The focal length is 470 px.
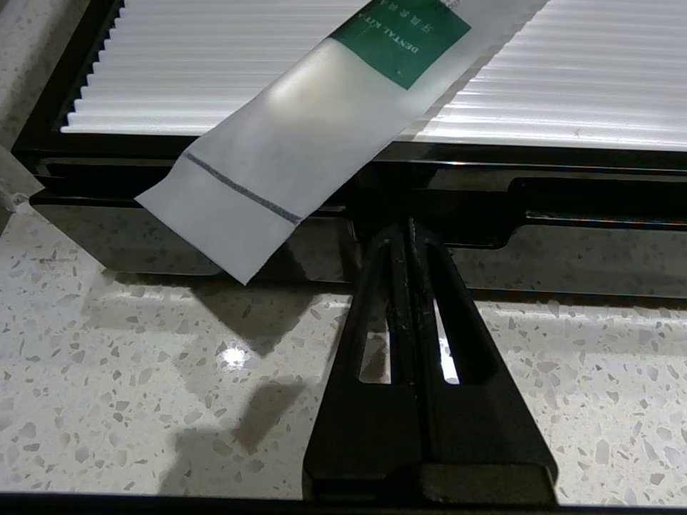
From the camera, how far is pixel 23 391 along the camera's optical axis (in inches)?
6.23

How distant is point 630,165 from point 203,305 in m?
0.140

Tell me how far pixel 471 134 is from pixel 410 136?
15 millimetres

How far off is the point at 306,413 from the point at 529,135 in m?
0.105

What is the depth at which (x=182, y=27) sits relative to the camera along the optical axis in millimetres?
138

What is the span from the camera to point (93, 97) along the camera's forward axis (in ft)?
0.423

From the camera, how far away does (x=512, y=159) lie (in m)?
0.111

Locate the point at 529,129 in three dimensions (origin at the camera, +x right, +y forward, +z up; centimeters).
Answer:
(4.7, 11.5, 3.2)

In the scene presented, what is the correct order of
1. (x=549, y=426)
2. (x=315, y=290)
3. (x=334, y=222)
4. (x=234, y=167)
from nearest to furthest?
(x=234, y=167) → (x=334, y=222) → (x=549, y=426) → (x=315, y=290)

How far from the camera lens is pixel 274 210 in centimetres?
9.3

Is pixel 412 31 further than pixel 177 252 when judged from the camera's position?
No

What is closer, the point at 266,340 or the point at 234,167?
the point at 234,167

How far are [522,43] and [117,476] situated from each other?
6.87 inches

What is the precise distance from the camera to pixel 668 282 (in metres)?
0.139

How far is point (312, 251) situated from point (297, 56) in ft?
0.178

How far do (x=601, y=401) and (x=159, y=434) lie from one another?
14.3 centimetres

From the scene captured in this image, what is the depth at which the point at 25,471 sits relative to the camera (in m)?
0.146

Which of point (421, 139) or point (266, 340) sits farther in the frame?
point (266, 340)

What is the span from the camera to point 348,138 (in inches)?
4.04

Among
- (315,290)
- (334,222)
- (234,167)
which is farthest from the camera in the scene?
(315,290)

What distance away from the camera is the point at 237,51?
131mm

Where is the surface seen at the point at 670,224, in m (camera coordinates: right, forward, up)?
(0.084, 0.115, 0.009)

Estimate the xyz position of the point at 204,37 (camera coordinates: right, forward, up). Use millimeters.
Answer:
(-39, 135, 63)
